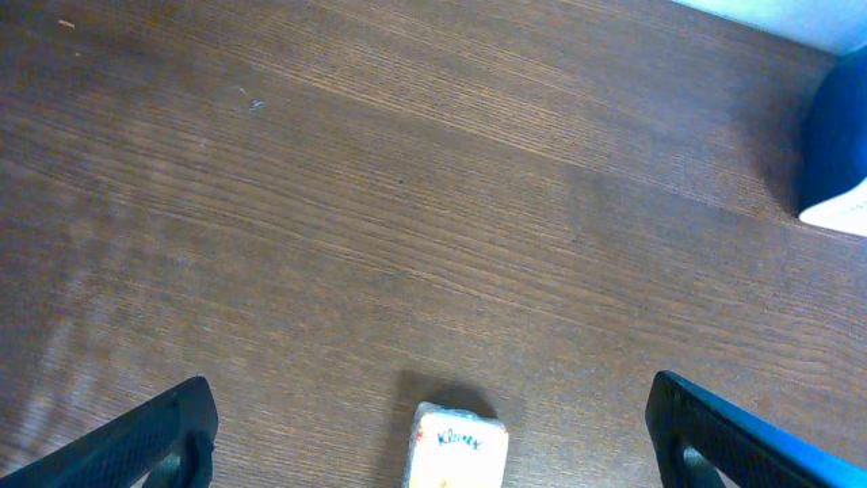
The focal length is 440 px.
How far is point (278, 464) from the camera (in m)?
0.253
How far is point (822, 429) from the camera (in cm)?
29.4
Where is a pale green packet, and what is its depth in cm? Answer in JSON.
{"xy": [458, 442], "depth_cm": 24.2}
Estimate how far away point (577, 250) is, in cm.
29.2
